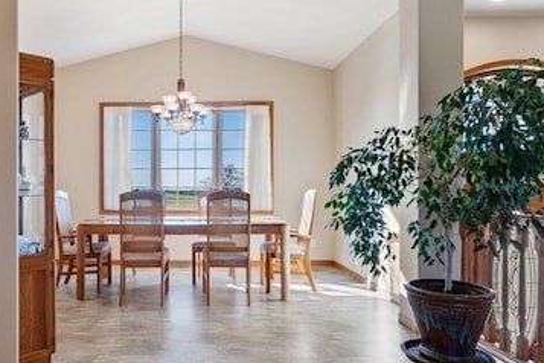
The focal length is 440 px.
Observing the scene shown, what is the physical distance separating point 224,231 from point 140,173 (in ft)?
8.20

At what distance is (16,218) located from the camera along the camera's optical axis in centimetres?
185

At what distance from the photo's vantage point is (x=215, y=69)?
6312mm

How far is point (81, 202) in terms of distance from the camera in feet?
19.5

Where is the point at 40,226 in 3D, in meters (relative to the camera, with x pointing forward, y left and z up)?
(2.49, 1.41, -0.27)

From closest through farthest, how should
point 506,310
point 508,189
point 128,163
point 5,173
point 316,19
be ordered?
point 5,173 → point 508,189 → point 506,310 → point 316,19 → point 128,163

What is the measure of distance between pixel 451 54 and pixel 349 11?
1572mm

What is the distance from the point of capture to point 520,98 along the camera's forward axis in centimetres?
251

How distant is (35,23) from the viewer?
14.8 feet

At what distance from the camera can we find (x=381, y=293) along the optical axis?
4.80 metres

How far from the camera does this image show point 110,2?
450cm

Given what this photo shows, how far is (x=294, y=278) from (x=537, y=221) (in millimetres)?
3303

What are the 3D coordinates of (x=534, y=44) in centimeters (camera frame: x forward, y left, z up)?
(505, -254, 135)

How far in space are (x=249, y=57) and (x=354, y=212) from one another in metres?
4.06

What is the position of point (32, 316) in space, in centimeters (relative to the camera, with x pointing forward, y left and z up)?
(237, 139, -79)

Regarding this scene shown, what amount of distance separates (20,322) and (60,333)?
33.0 inches

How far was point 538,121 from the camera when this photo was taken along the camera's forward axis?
97.7 inches

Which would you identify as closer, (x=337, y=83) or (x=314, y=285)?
(x=314, y=285)

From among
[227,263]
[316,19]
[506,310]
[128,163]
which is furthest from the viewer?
[128,163]

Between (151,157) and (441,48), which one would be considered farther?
(151,157)

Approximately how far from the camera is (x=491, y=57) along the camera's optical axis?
4954mm

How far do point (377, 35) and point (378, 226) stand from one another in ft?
9.46
